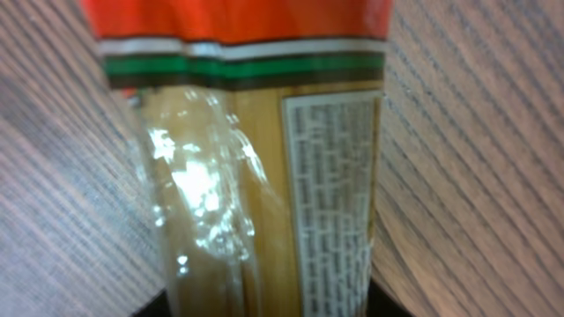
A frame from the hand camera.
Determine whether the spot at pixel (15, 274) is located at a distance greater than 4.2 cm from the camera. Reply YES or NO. YES
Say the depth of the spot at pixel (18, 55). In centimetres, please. It's 8.8 cm away.
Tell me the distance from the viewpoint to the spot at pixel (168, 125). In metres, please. Roughly 0.094 m from the viewpoint.
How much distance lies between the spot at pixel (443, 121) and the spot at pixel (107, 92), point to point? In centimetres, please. Around 11.5 cm.
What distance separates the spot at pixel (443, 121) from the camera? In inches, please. The depth is 4.0 in.
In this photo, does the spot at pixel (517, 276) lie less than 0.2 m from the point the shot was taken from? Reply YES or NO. YES
